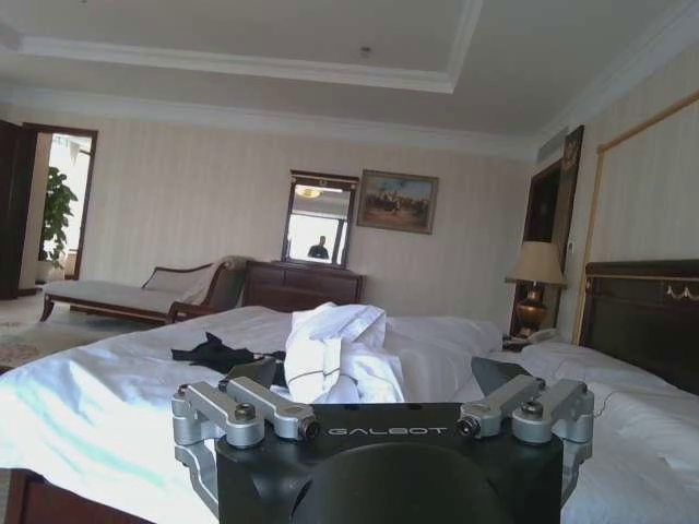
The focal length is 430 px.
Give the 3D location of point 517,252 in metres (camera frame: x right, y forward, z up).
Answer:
(1.686, 4.342, 0.145)

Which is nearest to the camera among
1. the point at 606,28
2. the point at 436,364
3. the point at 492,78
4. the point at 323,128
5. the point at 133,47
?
the point at 436,364

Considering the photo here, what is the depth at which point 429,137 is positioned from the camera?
4.437 m

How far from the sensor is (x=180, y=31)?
327.6 centimetres

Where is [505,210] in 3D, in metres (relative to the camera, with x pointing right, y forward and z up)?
(1.575, 4.371, 0.579)

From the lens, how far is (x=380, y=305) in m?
4.466

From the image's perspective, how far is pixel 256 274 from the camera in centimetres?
412.7

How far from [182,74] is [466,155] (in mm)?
2811

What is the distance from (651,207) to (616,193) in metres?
0.409

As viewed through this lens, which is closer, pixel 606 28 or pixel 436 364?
pixel 436 364

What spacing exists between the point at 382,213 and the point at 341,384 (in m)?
3.575

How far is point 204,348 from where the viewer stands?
4.439 ft

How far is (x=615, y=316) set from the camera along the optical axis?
7.612ft

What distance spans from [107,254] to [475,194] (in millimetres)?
4012

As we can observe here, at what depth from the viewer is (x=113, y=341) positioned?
50.85 inches

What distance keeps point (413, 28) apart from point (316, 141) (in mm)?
1879

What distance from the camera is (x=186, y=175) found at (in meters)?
4.660

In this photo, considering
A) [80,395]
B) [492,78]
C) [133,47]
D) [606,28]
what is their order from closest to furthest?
1. [80,395]
2. [606,28]
3. [492,78]
4. [133,47]

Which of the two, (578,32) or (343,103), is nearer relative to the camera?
(578,32)

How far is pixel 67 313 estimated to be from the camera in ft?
14.600

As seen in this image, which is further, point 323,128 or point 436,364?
point 323,128

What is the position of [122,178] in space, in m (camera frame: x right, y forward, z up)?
(-2.497, 4.716, 0.975)

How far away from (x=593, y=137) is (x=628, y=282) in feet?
4.221
